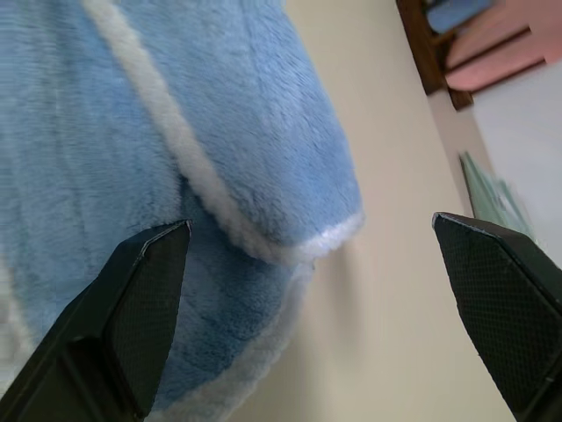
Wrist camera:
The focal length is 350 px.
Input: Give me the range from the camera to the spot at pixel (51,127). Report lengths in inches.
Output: 3.2 in
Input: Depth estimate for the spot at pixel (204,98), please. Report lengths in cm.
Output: 9.5 cm
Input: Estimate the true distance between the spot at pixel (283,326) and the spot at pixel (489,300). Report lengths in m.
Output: 0.065 m
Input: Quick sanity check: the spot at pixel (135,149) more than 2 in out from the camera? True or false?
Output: true
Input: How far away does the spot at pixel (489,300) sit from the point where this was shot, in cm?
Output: 7.5 cm
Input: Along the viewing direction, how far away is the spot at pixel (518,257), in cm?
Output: 6.8 cm
